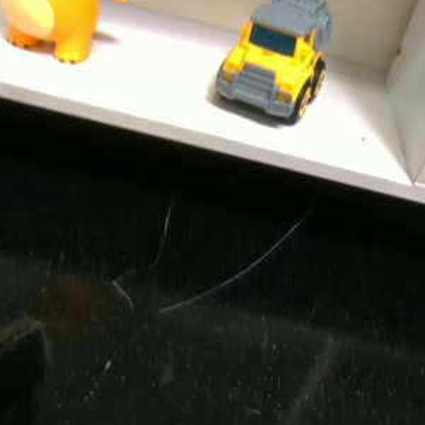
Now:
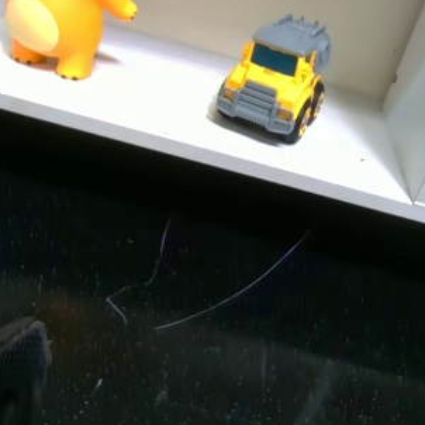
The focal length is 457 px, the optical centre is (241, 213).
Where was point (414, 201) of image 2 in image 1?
[414, 183]
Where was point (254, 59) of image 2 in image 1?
[252, 40]
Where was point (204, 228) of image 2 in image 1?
[207, 208]
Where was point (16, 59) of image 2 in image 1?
[12, 43]
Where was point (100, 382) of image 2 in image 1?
[109, 364]
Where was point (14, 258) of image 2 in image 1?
[22, 244]
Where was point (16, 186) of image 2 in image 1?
[21, 170]
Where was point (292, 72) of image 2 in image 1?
[290, 53]
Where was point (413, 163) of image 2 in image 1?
[414, 143]
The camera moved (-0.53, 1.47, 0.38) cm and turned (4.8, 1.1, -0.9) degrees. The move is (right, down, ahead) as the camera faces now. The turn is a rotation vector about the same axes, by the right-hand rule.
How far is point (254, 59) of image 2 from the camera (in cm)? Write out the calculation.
Match in image 1: (252, 40)
Lens distortion: small
With the camera's turn undone = (252, 40) rotated by (-4.8, -1.1, 0.9) degrees = (245, 83)
Disparity in y = 83 - 59 = 24 px
Pixels from centre = 83 - 213 = -130 px
Depth = (focal length * move down - pixels from centre * move ahead) / disparity = (457 * 1.47 - (-130) * 0.38) / 24 = (671.79 - (-49.4)) / 24 = 721.19 / 24 = 30.0 cm
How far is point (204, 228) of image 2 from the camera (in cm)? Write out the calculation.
Match in image 1: (207, 208)
Lens distortion: small
With the camera's turn undone = (207, 208) rotated by (-4.8, -1.1, 0.9) degrees = (198, 246)
Disparity in y = 246 - 228 = 18 px
Pixels from centre = 246 - 213 = 33 px
Depth = (focal length * move down - pixels from centre * move ahead) / disparity = (457 * 1.47 - 33 * 0.38) / 18 = (671.79 - 12.54) / 18 = 659.25 / 18 = 36.6 cm
